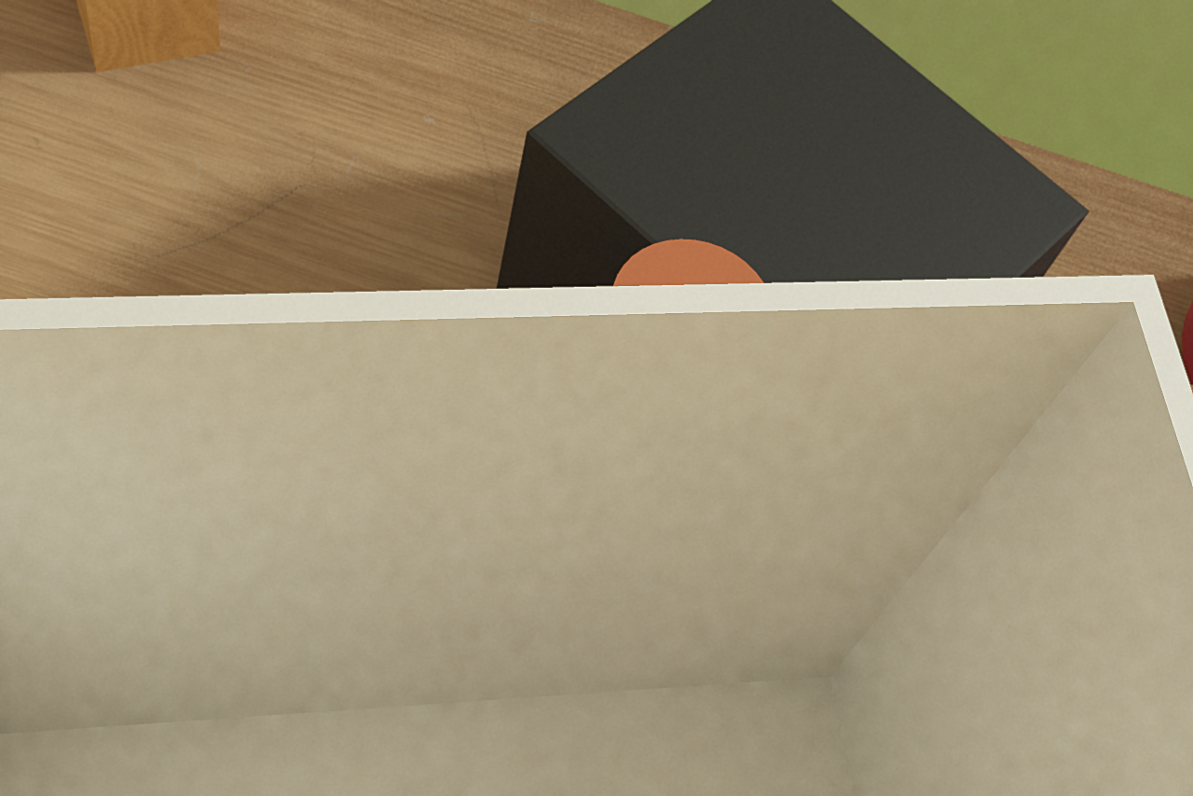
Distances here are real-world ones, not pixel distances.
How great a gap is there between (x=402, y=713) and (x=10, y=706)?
83mm

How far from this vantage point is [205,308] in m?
0.230

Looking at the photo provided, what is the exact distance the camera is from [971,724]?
32.0 centimetres

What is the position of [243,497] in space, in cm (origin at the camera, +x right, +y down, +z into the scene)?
(-5.8, 1.6, 27.7)

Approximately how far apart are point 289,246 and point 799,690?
172mm

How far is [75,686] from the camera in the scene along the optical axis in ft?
1.127

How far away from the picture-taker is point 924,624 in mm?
341

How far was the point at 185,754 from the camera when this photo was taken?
0.367m

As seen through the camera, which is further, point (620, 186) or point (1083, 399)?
point (620, 186)

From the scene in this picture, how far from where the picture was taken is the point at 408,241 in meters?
0.444

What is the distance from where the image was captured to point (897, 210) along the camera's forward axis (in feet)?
1.208

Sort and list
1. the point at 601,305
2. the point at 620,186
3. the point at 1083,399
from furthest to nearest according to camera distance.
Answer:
the point at 620,186
the point at 1083,399
the point at 601,305

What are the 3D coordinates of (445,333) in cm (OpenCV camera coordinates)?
(-2.1, -0.9, 23.9)

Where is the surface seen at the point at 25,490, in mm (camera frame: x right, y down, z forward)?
(-90, 15, 265)

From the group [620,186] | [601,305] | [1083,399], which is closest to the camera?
[601,305]

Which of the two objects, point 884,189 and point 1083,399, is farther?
point 884,189

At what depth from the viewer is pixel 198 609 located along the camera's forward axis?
0.316 meters

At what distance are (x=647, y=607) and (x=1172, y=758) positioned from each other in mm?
121

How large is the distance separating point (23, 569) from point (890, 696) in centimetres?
18.0

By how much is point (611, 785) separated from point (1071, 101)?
0.558 m

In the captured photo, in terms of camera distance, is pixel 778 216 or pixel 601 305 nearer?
pixel 601 305

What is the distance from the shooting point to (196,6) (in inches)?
17.56

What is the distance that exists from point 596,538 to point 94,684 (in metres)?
0.113
